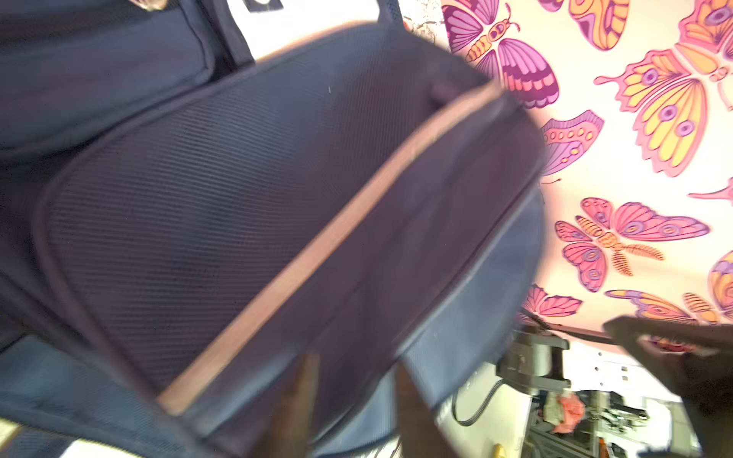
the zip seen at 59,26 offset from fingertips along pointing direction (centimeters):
6.5
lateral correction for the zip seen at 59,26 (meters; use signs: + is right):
-0.116
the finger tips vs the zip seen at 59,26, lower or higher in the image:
lower
